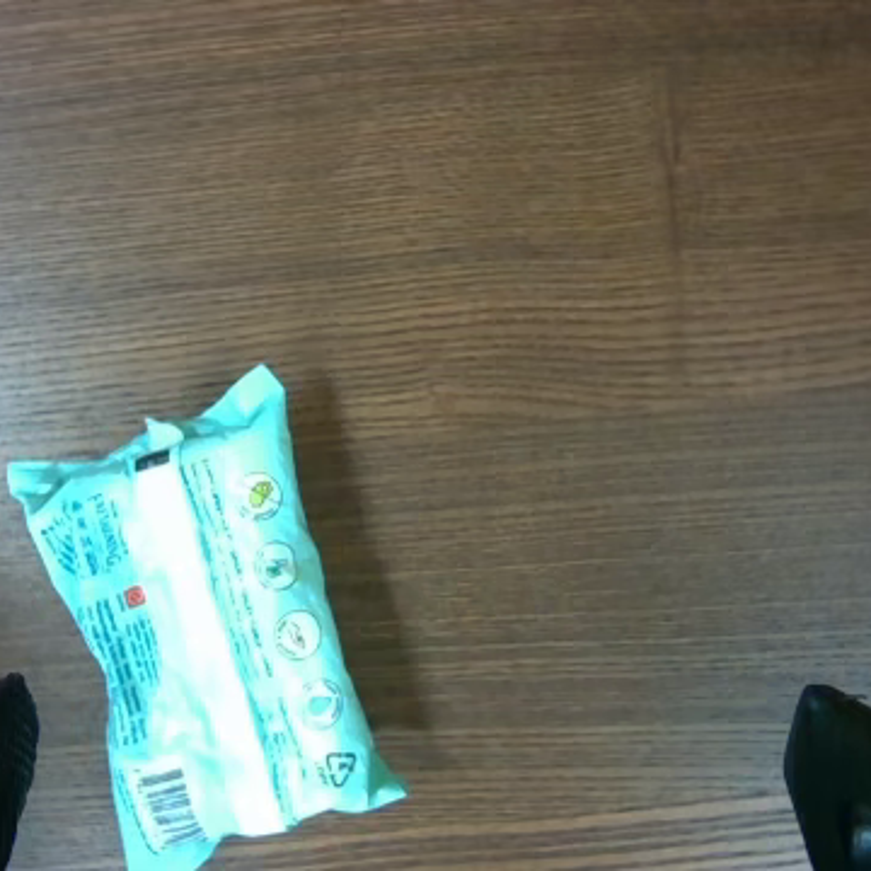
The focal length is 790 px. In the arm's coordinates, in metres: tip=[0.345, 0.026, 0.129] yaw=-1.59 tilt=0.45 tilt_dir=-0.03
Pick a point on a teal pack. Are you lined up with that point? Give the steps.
Teal pack: pixel (168, 521)
Going straight down, the gripper lands at: (411, 562)
Gap right in the picture ≈ -0.064 m
Gap up in the picture ≈ 0.015 m
Picture right, in the arm's axes = (cos(yaw), sin(yaw)) = (cos(-1.59), sin(-1.59)) = (-0.019, -1.000)
Picture up, in the arm's axes = (-sin(yaw), cos(yaw)) = (1.000, -0.019)
Move = gap right × picture right + gap up × picture up = -0.064 × (-0.019, -1.000) + 0.015 × (1.000, -0.019) = (0.016, 0.064) m
Goal = tip + move = (0.345, 0.026) + (0.016, 0.064) = (0.361, 0.090) m
Length of the move = √(0.016² + 0.064²) = 0.066 m
Lined up (within 0.02 m)? 0.066 ≥ 0.02, so no
